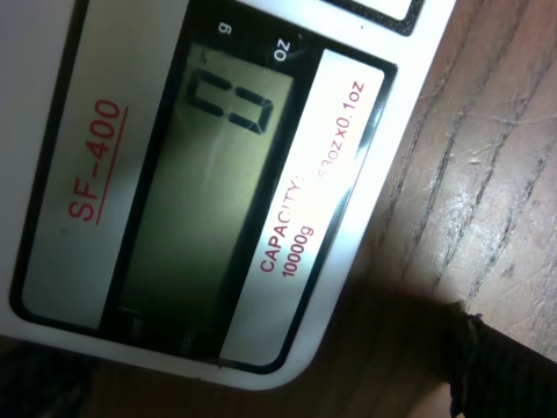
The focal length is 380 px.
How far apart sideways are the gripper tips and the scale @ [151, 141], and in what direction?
0.8 inches to the left.
